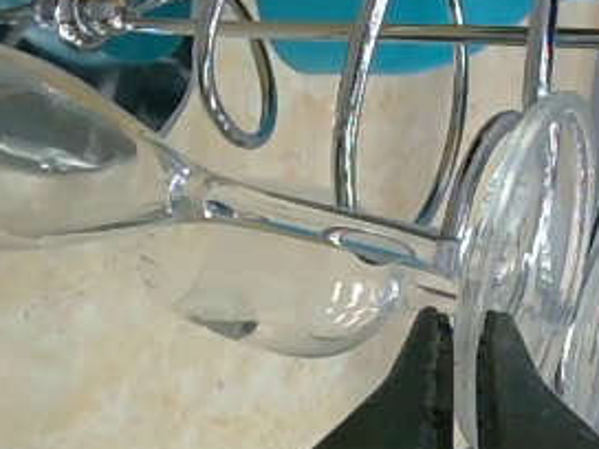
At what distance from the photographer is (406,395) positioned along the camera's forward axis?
10.3 centimetres

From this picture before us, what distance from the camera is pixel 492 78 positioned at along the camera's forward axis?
0.72m

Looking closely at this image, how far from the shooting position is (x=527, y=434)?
0.286 ft

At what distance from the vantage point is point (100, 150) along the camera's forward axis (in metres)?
0.21

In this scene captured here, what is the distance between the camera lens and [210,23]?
25.7cm

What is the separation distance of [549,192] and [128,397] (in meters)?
0.33

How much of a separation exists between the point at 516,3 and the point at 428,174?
32.8 cm

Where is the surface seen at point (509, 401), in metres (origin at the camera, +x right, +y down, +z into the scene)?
(0.024, 0.021, 0.097)

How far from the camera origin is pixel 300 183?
534 millimetres

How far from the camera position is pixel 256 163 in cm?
49.9

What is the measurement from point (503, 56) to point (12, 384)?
50.0 cm

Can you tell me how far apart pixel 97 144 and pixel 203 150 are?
0.26 meters

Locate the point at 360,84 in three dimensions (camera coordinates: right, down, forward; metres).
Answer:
(0.014, -0.031, 0.193)

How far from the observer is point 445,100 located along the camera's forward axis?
664mm

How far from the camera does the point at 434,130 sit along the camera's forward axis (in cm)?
65.8

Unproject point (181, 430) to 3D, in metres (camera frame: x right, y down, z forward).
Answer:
(-0.061, 0.111, 0.484)
